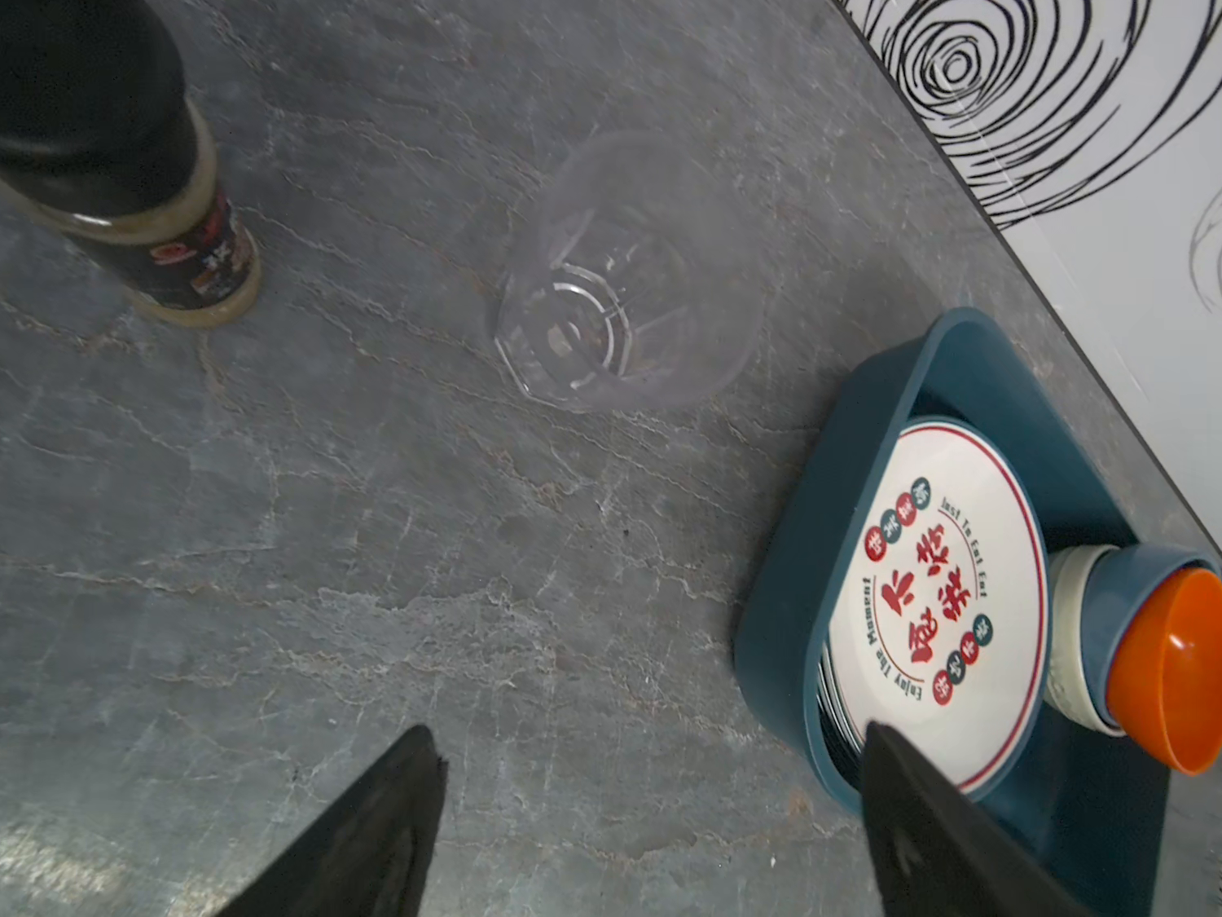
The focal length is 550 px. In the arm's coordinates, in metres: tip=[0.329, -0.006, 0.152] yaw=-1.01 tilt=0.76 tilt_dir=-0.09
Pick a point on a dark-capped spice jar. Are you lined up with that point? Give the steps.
Dark-capped spice jar: at (114, 152)
Going straight down, the gripper lands at: (465, 609)
Gap right in the image ≈ -0.088 m
Gap up in the image ≈ 0.101 m
Image right, in the arm's axes = (cos(yaw), sin(yaw)) = (cos(-1.01), sin(-1.01)) = (0.532, -0.847)
Image up, in the arm's axes = (-sin(yaw), cos(yaw)) = (0.847, 0.532)
Move = gap right × image right + gap up × image up = -0.088 × (0.532, -0.847) + 0.101 × (0.847, 0.532) = (0.039, 0.128) m
Target = tip + move = (0.329, -0.006) + (0.039, 0.128) = (0.368, 0.122) m
Length of the move = √(0.039² + 0.128²) = 0.134 m
Lined up (within 0.02 m)? 0.134 ≥ 0.02, so no
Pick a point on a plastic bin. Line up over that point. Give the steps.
Plastic bin: at (782, 616)
Going straight down, the gripper lands at: (465, 609)
Gap right in the image ≈ 0.127 m
Gap up in the image ≈ -0.008 m
Image right, in the arm's axes = (cos(yaw), sin(yaw)) = (cos(-1.01), sin(-1.01)) = (0.532, -0.847)
Image up, in the arm's axes = (-sin(yaw), cos(yaw)) = (0.847, 0.532)
Move = gap right × image right + gap up × image up = 0.127 × (0.532, -0.847) + (-0.008) × (0.847, 0.532) = (0.061, -0.112) m
Target = tip + move = (0.329, -0.006) + (0.061, -0.112) = (0.390, -0.118) m
Length of the move = √(0.061² + (-0.112)²) = 0.128 m
Lined up before moving (within 0.02 m)? 0.128 ≥ 0.02, so no
